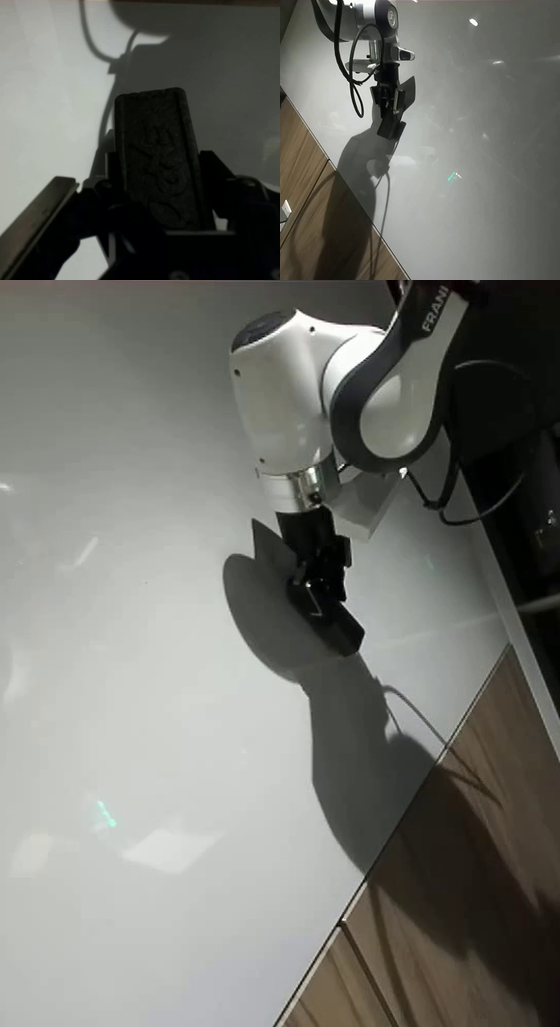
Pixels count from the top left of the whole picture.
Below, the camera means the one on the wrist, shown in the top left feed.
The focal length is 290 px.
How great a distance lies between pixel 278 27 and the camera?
0.345 metres

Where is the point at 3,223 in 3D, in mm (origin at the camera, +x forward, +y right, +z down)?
(180, -90, 55)

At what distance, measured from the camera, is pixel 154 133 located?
17.0 cm

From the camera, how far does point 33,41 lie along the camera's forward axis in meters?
0.346

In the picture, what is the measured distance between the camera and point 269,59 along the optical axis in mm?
300

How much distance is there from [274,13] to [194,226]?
0.336m

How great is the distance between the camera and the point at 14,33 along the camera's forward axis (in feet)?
1.191

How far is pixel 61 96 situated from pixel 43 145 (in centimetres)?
6.4

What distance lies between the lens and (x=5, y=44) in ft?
1.127

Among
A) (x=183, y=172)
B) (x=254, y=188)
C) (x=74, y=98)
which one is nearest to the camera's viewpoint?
(x=254, y=188)

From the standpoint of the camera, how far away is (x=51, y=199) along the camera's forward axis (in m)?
0.107

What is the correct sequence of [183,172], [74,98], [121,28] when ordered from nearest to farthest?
1. [183,172]
2. [74,98]
3. [121,28]

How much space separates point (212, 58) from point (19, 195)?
0.233 meters

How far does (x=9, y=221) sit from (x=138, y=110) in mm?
112

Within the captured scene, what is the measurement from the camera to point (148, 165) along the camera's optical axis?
0.519 ft

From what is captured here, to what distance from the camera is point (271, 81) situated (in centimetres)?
27.6

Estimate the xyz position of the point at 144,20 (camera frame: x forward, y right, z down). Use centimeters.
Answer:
(37.1, 0.5, -15.4)

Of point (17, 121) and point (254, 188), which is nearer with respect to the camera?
point (254, 188)

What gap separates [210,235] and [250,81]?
8.38 inches

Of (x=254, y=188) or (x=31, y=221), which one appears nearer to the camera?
(x=31, y=221)

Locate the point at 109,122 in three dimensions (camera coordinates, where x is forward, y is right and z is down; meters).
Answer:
(0.241, -0.026, -0.015)

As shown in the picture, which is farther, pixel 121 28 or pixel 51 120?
pixel 121 28

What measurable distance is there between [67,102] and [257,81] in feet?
0.579
